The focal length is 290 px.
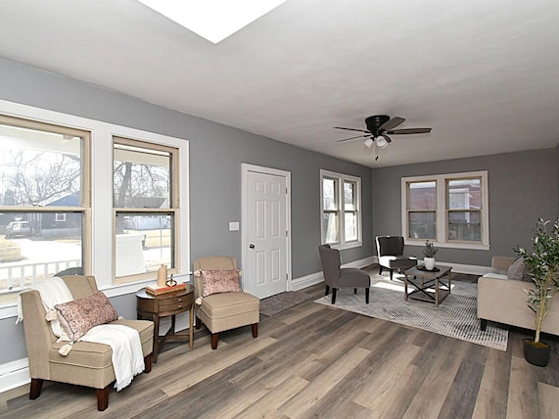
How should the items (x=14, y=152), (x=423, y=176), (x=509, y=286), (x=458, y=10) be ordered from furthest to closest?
(x=423, y=176)
(x=509, y=286)
(x=14, y=152)
(x=458, y=10)

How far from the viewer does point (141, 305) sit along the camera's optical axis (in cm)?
287

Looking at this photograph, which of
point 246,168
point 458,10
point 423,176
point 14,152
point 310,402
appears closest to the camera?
point 458,10

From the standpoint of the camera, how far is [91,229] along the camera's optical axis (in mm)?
2870

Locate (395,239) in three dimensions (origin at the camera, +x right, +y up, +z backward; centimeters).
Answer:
(266, -68, -637)

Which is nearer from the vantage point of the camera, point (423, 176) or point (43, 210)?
point (43, 210)

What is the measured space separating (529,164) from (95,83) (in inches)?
290

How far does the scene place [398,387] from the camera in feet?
7.42

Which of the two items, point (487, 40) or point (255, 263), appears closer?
point (487, 40)

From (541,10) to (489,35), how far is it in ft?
0.96

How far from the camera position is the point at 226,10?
4.72ft

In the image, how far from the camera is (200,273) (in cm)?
340

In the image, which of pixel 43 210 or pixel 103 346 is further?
pixel 43 210

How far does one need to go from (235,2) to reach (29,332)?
2.64m

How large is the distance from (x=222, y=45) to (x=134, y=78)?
110 centimetres

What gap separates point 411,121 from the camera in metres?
3.83

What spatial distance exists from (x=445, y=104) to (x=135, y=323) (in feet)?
12.9

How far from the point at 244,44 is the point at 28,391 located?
3.20 metres

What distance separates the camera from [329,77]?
2646mm

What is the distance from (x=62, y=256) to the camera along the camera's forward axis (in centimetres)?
278

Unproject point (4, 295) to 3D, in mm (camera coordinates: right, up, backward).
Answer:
(-2269, -709, -2466)

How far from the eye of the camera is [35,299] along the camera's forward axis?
7.10 feet

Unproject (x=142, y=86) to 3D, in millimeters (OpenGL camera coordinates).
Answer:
(-1356, 1222, -2904)
